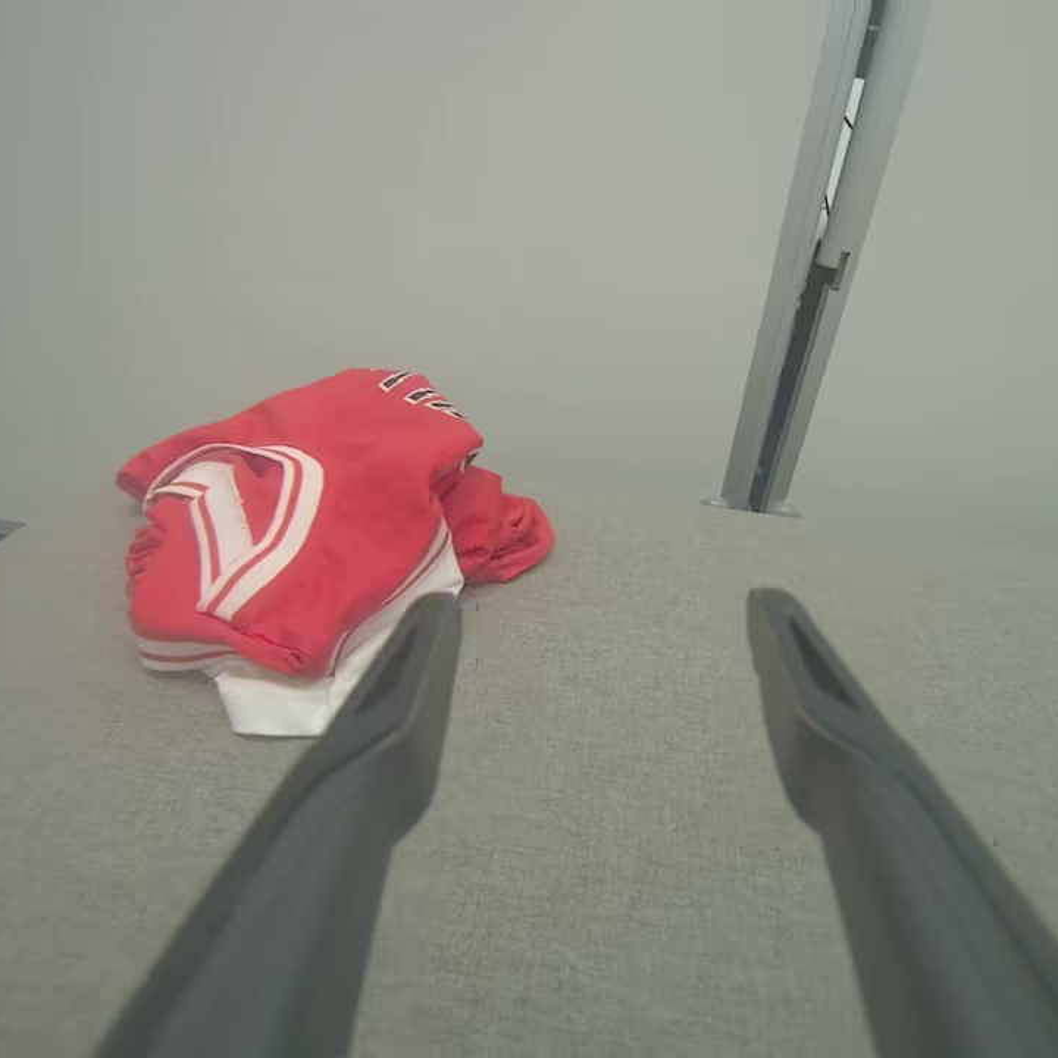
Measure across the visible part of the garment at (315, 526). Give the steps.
Real size: about 16.7 cm
Edge pixels: (141, 659), (462, 414)
Size in pixels = sqrt((462 - 141)^2 + (659 - 414)^2) = 404 px
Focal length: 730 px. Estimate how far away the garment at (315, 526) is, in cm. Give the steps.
Depth = focal length * real size / size in pixels = 730 * 16.7 / 404 = 30.2 cm
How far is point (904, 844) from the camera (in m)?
0.065
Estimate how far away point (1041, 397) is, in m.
0.714
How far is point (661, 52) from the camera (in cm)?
59.2
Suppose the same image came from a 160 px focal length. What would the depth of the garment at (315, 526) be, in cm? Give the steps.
Depth = focal length * real size / size in pixels = 160 * 16.7 / 404 = 6.6 cm
